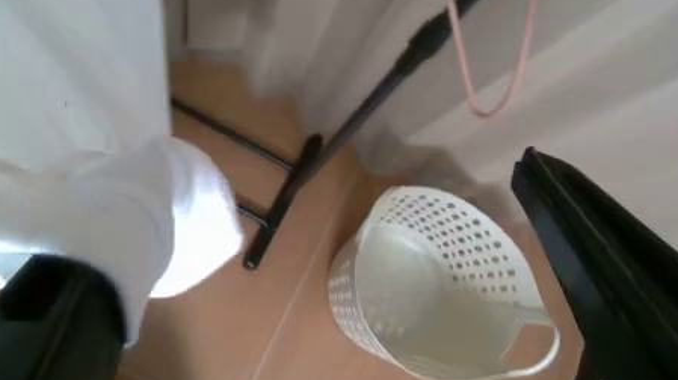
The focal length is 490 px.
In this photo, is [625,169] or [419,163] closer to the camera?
[625,169]

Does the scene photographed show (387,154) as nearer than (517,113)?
No

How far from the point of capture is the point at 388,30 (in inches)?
35.56

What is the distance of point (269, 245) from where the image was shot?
1281mm

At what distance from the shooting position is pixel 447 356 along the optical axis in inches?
46.38

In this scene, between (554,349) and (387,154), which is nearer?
(554,349)

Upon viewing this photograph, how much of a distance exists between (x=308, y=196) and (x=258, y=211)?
0.147m

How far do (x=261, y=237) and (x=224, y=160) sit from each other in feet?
0.760

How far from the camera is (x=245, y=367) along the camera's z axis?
119.4 cm

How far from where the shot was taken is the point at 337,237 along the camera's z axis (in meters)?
1.353

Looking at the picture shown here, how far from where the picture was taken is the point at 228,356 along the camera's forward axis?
1.187m

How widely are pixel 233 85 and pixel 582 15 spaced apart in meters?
0.906

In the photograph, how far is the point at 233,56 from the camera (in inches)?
51.75

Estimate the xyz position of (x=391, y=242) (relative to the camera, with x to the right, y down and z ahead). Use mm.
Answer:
(142, 143, 1372)

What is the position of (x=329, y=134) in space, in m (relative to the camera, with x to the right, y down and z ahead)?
(-0.029, -0.155, 1.392)

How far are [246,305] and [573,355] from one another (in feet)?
3.192

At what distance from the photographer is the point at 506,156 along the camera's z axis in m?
1.156

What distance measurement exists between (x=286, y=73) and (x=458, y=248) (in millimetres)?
626

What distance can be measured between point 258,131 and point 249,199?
0.643 ft

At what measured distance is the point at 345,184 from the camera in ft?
4.596

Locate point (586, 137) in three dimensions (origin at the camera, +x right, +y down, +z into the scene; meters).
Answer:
(0.471, -0.100, 0.974)
